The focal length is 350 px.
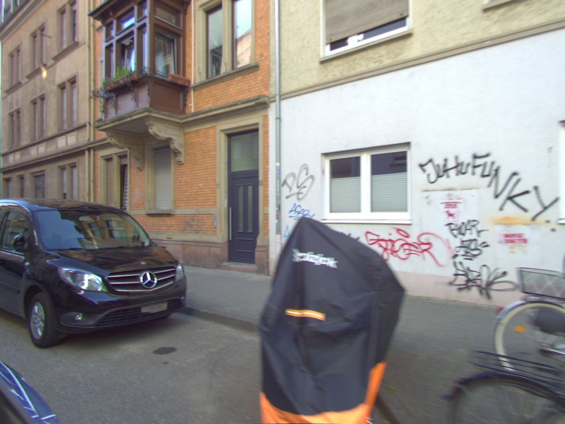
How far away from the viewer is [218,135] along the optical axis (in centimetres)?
903

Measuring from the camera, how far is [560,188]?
464cm

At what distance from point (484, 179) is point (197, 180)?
22.6 ft

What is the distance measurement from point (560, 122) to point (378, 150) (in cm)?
270

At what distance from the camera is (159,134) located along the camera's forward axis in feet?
31.0

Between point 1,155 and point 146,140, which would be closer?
point 146,140

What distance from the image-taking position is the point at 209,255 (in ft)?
29.6

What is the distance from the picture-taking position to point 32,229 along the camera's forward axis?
18.0ft

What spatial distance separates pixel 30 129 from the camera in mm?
17792

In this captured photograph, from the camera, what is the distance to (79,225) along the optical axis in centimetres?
592

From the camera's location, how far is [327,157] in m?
7.14

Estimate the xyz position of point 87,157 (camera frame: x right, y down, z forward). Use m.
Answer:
(-7.32, -1.99, 13.62)

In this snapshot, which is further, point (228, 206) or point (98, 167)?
point (98, 167)

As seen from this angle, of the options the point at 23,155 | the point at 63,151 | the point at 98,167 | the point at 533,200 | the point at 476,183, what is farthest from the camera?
the point at 23,155

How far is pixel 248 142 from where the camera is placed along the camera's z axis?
9794 mm

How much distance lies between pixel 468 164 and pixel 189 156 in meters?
7.02

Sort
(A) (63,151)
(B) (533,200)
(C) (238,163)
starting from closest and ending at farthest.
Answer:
(B) (533,200)
(C) (238,163)
(A) (63,151)

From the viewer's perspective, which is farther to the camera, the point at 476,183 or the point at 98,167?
the point at 98,167

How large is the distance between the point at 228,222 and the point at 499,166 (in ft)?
20.1

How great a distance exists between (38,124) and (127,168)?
7905mm

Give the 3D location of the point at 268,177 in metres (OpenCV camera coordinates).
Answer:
(-0.31, -0.76, 7.95)

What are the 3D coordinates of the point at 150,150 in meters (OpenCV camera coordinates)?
(-4.09, -1.85, 11.15)

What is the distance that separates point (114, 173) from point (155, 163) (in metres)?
2.36
